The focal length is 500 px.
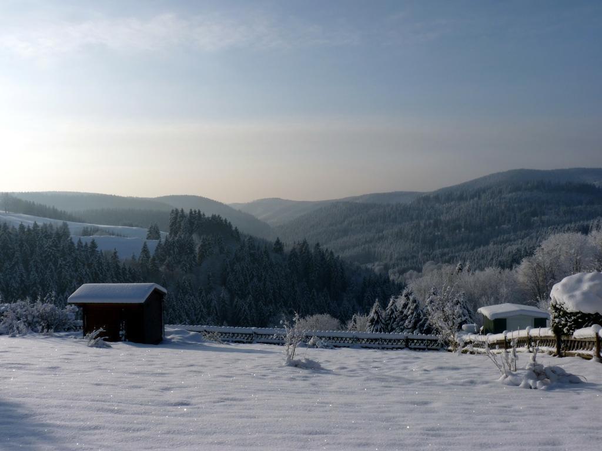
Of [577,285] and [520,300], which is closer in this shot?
[577,285]

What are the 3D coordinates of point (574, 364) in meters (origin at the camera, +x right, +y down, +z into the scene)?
(5.87, 2.99, 10.77)

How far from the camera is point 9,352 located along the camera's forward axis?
1145cm

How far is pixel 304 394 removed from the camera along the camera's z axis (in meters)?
8.01

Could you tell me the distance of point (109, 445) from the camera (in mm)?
4844

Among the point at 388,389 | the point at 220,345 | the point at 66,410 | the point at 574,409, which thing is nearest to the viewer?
the point at 66,410

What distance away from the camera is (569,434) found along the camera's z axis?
5781 mm

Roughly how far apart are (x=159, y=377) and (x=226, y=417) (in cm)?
321

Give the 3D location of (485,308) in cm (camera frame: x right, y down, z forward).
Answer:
(1021, 456, 2773)

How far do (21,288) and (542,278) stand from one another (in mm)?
71563

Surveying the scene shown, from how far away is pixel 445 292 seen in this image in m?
30.7

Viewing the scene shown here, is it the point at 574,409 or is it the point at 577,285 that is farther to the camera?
the point at 577,285

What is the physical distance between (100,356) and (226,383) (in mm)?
5052

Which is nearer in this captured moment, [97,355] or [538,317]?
[97,355]

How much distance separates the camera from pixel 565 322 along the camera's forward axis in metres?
12.1

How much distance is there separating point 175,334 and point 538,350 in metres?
16.8

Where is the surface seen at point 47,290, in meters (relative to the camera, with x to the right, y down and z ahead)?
(-36.61, 9.48, 72.69)

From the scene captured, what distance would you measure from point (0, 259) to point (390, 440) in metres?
88.2

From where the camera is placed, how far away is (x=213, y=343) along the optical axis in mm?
20812

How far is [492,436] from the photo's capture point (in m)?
5.71

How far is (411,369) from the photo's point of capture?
11.6 m

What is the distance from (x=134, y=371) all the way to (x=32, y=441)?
4826mm

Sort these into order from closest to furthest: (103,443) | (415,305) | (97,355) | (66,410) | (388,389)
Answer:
(103,443) → (66,410) → (388,389) → (97,355) → (415,305)
